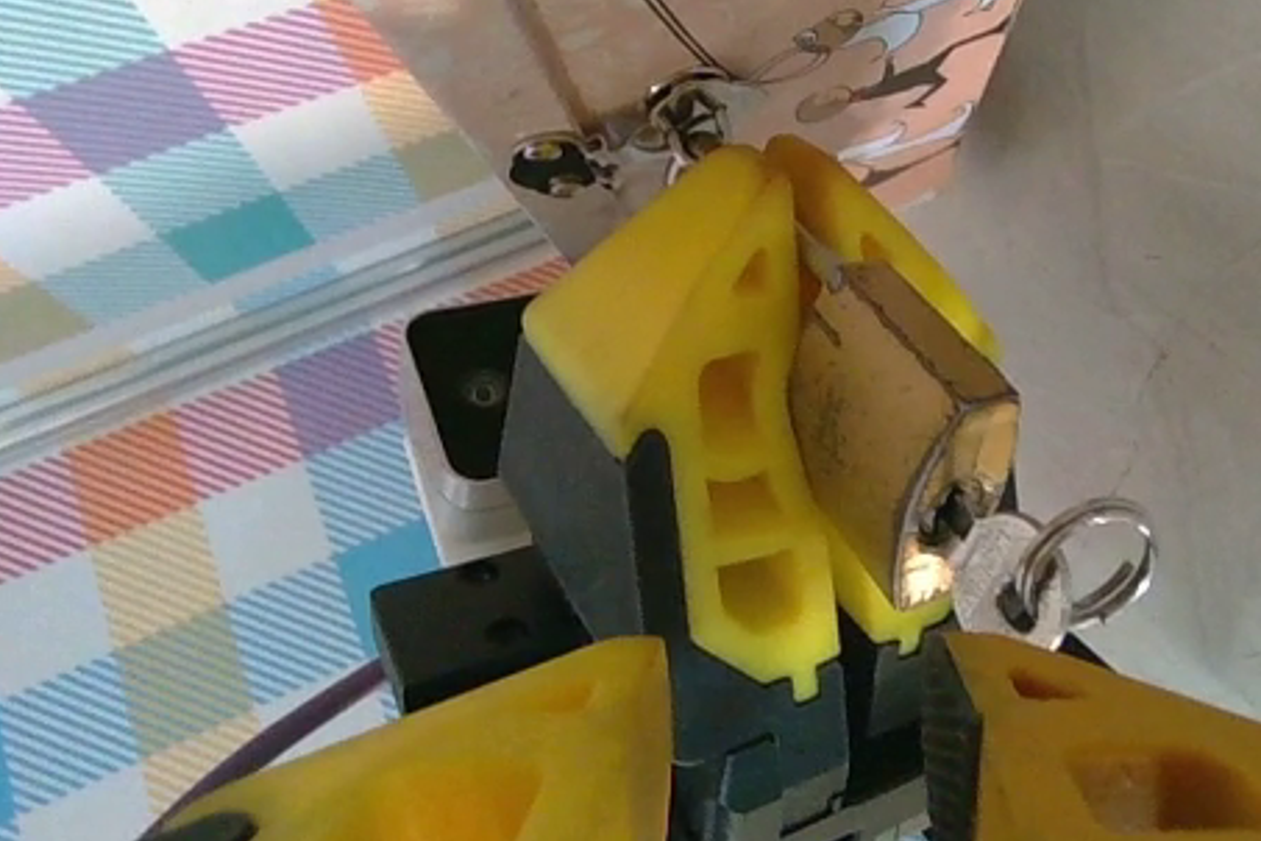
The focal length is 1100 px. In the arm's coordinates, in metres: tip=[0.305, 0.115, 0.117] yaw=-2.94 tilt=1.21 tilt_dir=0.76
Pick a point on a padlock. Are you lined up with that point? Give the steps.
Padlock: pixel (883, 405)
Going straight down, the gripper lands: right of the picture
Gap right in the picture ≈ -0.025 m
Gap up in the picture ≈ -0.008 m
Picture right, in the arm's axes = (cos(yaw), sin(yaw)) = (cos(-2.94), sin(-2.94)) = (-0.980, -0.200)
Picture up, in the arm's axes = (-sin(yaw), cos(yaw)) = (0.200, -0.980)
Move = gap right × picture right + gap up × picture up = -0.025 × (-0.980, -0.200) + (-0.008) × (0.200, -0.980) = (0.023, 0.013) m
Goal = tip + move = (0.305, 0.115) + (0.023, 0.013) = (0.328, 0.128) m
Length of the move = √(0.023² + 0.013²) = 0.026 m
Lined up (within 0.02 m)? 0.026 ≥ 0.02, so no
